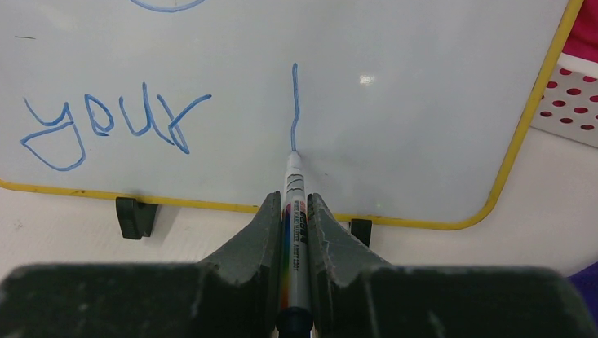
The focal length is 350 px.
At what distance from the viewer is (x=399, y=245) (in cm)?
25.1

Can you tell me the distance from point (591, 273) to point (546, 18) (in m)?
0.17

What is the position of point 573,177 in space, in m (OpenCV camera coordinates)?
(0.211, 0.006, 0.268)

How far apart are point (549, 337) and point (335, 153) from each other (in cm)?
18.9

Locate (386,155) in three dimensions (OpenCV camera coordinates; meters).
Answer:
(0.053, -0.008, 0.216)

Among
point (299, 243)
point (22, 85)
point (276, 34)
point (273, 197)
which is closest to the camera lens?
point (299, 243)

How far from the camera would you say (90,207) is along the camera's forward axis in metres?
0.27

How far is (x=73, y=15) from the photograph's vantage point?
18.8 centimetres

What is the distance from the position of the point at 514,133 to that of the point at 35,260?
33.1 centimetres

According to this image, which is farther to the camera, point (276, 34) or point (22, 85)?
point (22, 85)

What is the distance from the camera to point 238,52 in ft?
0.63

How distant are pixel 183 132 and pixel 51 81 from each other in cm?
8.3

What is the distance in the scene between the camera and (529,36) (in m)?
0.17

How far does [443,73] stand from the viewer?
7.41 inches

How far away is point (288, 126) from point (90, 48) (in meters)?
0.12

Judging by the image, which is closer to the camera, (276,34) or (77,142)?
(276,34)

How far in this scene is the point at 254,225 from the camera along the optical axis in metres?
0.11

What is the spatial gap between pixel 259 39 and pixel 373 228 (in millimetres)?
152

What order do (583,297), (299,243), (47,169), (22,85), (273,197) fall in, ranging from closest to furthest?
1. (583,297)
2. (299,243)
3. (273,197)
4. (22,85)
5. (47,169)

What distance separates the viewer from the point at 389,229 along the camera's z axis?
0.26m

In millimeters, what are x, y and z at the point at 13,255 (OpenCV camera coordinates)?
(-207, 63, 255)

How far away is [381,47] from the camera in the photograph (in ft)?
0.60

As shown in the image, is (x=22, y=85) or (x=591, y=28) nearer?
(x=22, y=85)
